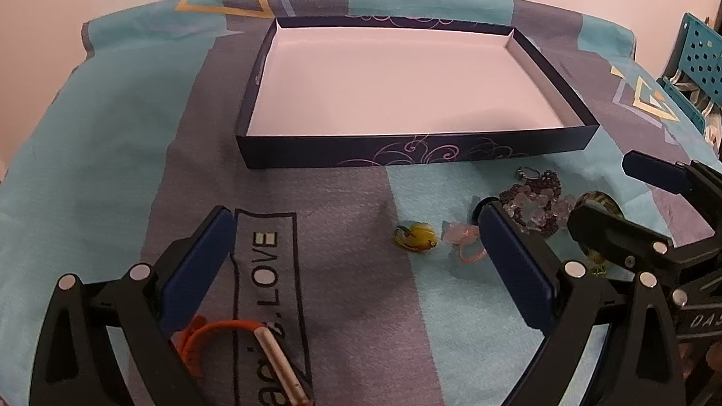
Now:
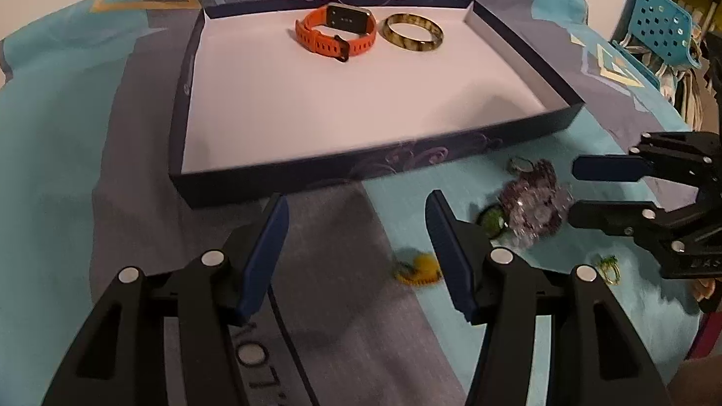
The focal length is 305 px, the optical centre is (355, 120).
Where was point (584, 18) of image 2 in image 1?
[631, 51]
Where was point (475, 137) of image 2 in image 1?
[484, 141]
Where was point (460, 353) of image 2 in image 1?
[436, 315]
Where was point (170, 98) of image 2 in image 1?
[242, 86]
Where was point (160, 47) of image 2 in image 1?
[237, 46]
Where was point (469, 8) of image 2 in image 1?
[509, 35]
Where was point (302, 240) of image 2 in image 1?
[328, 200]
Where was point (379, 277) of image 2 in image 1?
[382, 237]
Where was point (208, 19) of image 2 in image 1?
[279, 28]
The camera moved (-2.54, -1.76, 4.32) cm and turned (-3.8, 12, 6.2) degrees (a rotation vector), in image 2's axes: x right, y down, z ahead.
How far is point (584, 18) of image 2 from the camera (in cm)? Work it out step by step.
Same point in image 1: (631, 51)
Lens distortion: too large to triangulate
Estimated depth ≈ 50.1 cm
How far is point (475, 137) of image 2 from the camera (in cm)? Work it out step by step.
Same point in image 1: (484, 141)
Lens distortion: too large to triangulate
Estimated depth ≈ 17.4 cm
